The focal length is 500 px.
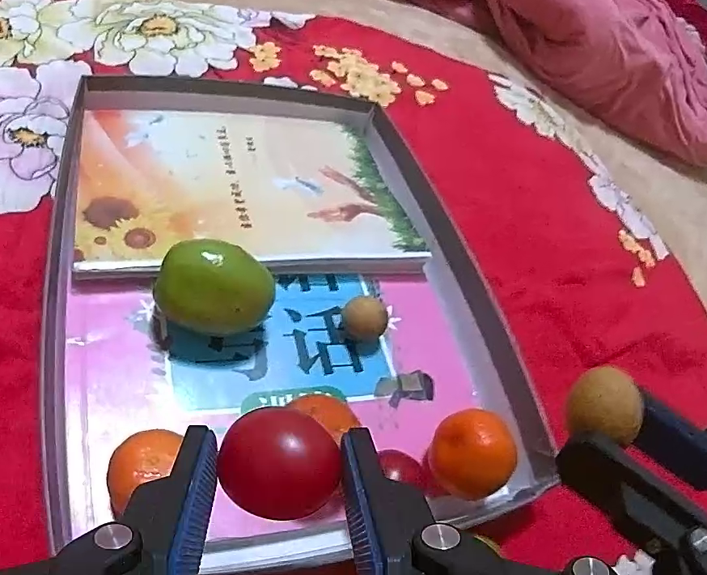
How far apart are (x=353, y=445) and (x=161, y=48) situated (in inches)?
15.08

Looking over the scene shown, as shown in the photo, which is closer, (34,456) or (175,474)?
(175,474)

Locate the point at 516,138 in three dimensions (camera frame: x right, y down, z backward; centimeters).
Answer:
(16.2, -14.5, -45.8)

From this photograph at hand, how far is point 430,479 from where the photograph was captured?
220 millimetres

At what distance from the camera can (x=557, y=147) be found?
18.97 inches

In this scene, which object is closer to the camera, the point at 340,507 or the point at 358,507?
the point at 358,507

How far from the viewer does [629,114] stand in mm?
671

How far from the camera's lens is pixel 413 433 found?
237 millimetres

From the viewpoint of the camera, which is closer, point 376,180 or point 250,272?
point 250,272

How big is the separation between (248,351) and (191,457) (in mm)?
134

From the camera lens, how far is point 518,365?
0.25m

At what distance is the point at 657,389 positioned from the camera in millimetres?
337

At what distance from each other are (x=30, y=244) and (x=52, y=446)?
0.12 metres

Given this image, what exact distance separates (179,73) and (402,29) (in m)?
0.36

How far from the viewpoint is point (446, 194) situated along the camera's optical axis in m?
0.37

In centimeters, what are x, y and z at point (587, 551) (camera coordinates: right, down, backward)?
(13.5, 14.1, -22.7)

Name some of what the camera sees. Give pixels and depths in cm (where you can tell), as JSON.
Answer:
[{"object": "tomato", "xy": [281, 463], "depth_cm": 10.8}, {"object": "tray", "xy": [463, 237]}]

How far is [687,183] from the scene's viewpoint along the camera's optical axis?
0.71 m
